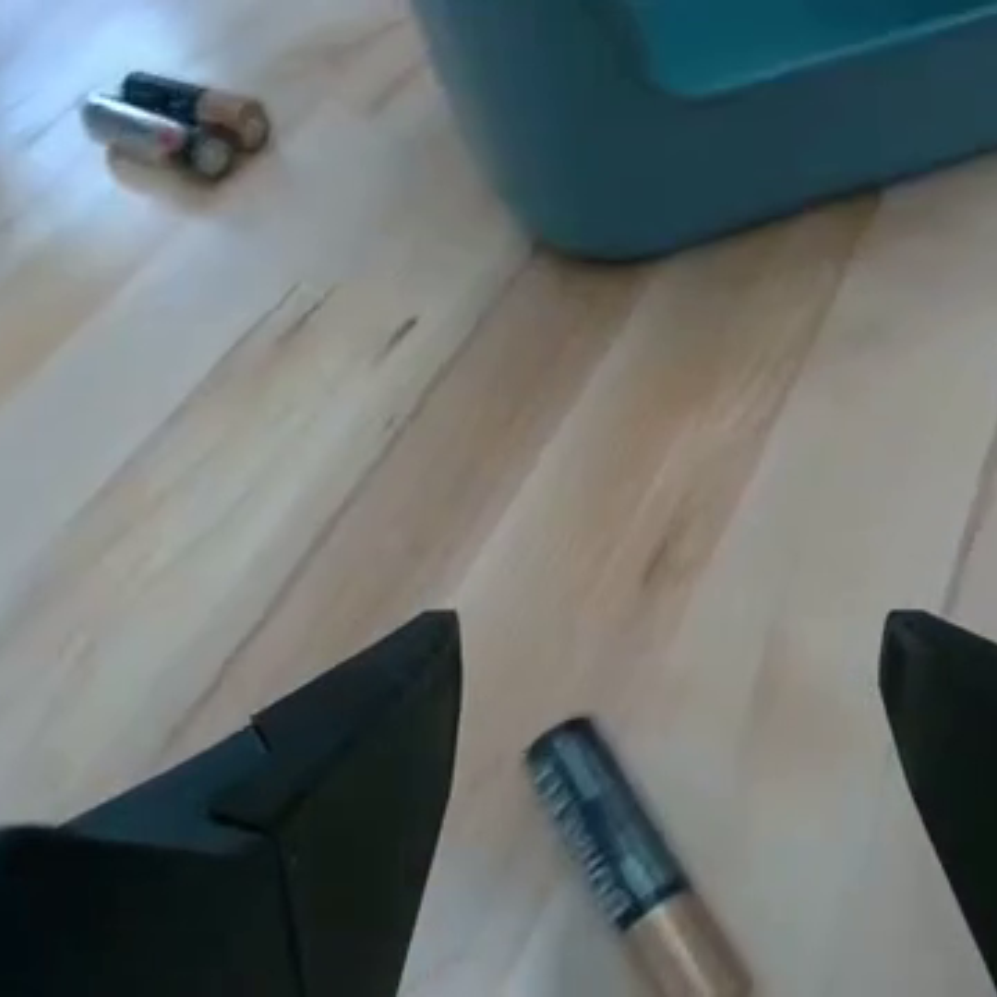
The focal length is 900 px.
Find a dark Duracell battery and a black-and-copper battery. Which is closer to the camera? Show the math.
Dark Duracell battery: at (641, 887), depth ≈ 13.4 cm
Black-and-copper battery: at (173, 98), depth ≈ 26.7 cm
Compare the depths: 13.4 < 26.7
Closer: dark Duracell battery
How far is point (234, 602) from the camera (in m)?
0.179
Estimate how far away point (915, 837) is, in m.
0.146
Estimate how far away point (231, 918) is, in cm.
5.7
